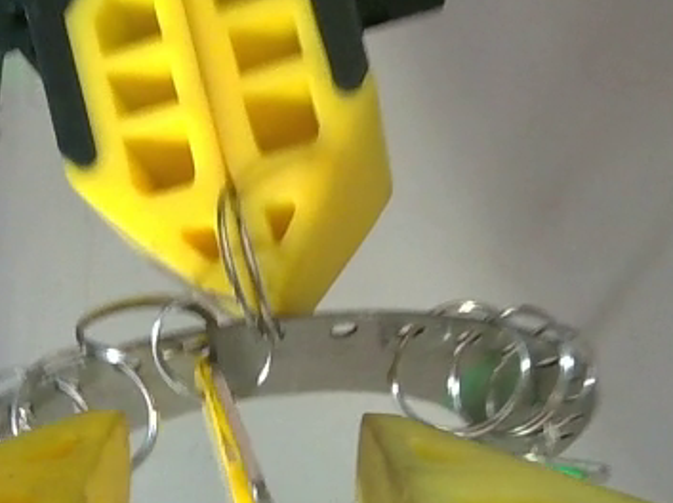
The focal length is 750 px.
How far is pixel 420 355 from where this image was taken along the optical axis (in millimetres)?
132

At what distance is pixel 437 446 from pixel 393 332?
0.04 metres

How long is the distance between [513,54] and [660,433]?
0.23 meters

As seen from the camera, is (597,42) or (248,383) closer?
(248,383)

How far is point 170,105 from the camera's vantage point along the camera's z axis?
0.11 meters

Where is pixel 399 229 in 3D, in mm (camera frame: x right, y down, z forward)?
(30, -11, 376)

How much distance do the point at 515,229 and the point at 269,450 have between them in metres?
0.16

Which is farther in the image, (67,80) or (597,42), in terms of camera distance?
(597,42)

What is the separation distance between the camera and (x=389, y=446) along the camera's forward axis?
0.08 metres

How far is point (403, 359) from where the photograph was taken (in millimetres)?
130

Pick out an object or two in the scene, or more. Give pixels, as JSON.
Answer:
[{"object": "small flat yellow key", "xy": [235, 486]}, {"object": "silvery metal keyring", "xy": [346, 338]}]

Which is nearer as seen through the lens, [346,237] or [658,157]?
[346,237]

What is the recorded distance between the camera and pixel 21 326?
0.34 meters

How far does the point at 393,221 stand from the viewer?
0.38 m

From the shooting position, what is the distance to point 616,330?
0.35 metres

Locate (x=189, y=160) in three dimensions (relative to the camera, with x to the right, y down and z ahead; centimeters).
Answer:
(-2.4, -1.5, 11.8)

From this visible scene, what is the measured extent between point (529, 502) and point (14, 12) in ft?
0.42

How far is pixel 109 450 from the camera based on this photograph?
0.08m
